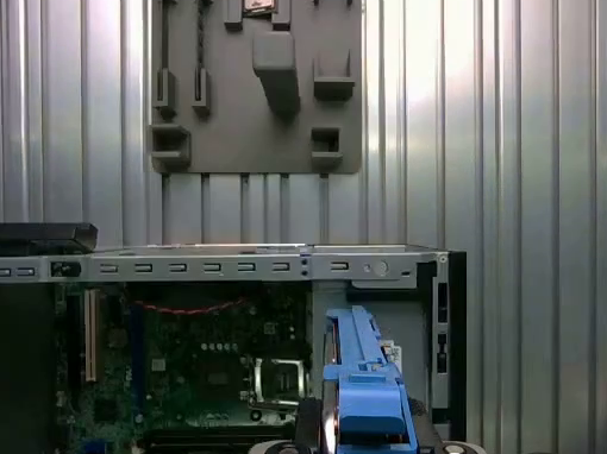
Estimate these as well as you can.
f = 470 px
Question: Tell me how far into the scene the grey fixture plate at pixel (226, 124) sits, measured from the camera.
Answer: 18.7 inches

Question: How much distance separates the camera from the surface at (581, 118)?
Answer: 18.6 inches

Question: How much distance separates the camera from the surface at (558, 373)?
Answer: 18.5 inches

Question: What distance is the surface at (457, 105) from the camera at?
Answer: 18.7 inches

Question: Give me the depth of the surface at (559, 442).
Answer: 18.5 inches

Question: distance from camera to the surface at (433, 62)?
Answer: 18.8 inches

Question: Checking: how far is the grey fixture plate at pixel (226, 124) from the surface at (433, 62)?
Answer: 8.7 inches

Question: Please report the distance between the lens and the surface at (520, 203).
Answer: 18.6 inches

